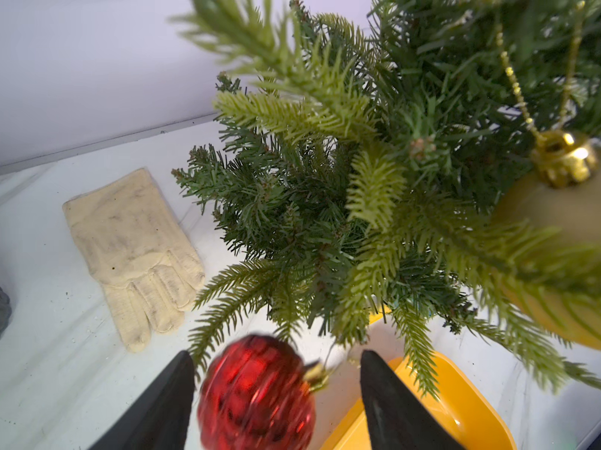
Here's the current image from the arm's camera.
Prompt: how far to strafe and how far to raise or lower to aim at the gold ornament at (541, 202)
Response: 7.5 centimeters to the right, 6.0 centimeters up

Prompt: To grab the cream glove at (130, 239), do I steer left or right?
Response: left

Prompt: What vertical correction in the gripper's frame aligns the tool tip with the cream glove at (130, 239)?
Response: 11.0 centimeters down

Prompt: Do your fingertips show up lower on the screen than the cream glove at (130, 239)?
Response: yes

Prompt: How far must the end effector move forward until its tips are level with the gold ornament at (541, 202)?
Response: approx. 0.5 centimeters

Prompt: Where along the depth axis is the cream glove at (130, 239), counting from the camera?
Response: approx. 38.7 centimeters

